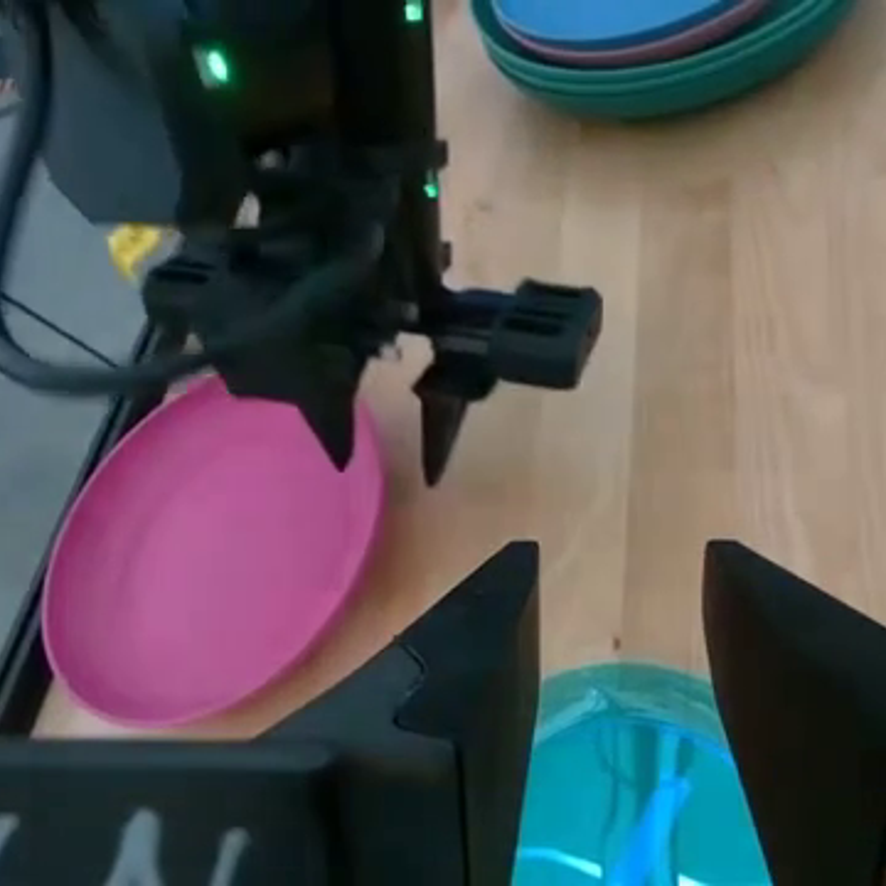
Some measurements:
fingertips to the cyan plate at pixel (616, 776) along approach axis:
13.7 cm
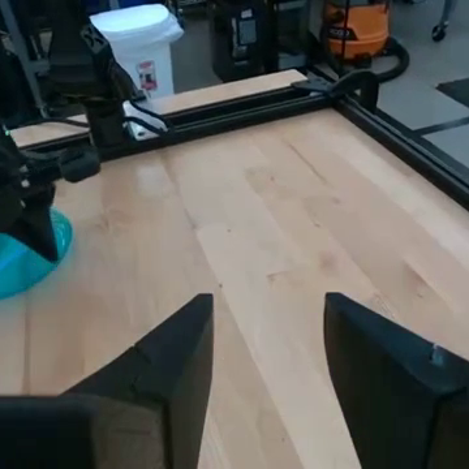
fingertips to the plate at pixel (3, 261) along approach axis:
31.5 cm
